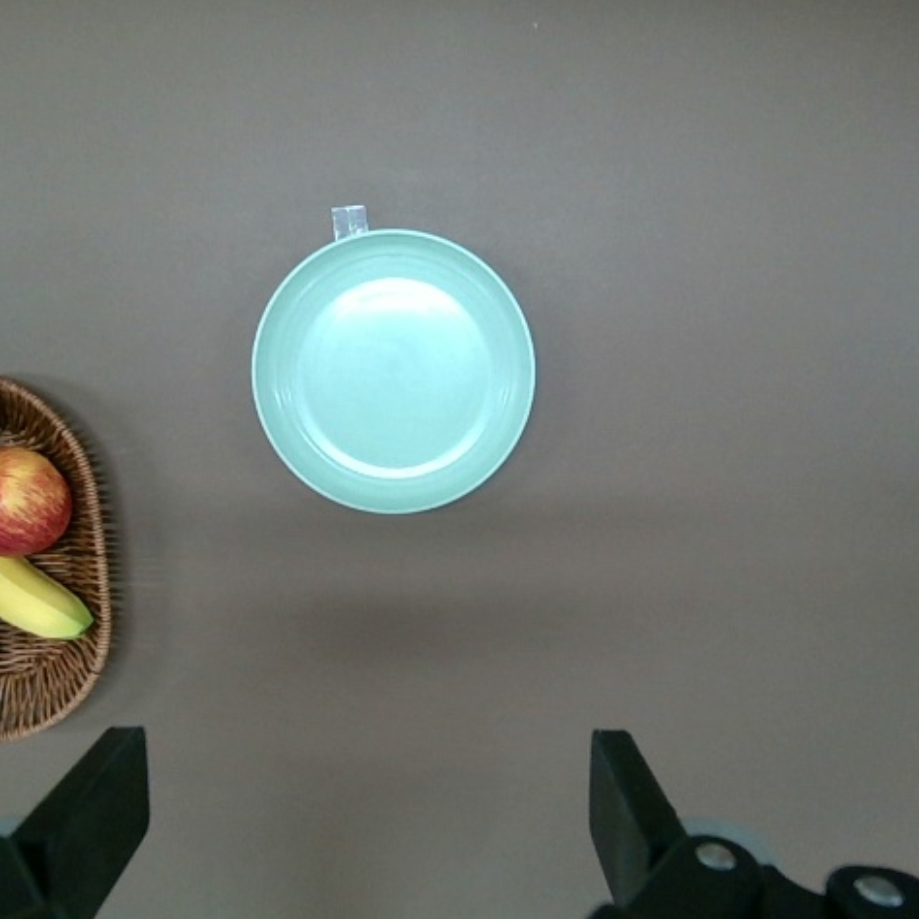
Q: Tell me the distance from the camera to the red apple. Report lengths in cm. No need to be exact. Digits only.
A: 49
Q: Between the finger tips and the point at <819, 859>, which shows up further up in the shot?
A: the finger tips
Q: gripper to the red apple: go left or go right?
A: left
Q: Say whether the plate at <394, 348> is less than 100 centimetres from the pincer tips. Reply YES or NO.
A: YES
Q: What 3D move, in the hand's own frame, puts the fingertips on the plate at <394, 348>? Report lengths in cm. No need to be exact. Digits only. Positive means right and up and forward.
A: (-1, 11, 39)
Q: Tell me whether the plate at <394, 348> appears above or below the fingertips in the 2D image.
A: above
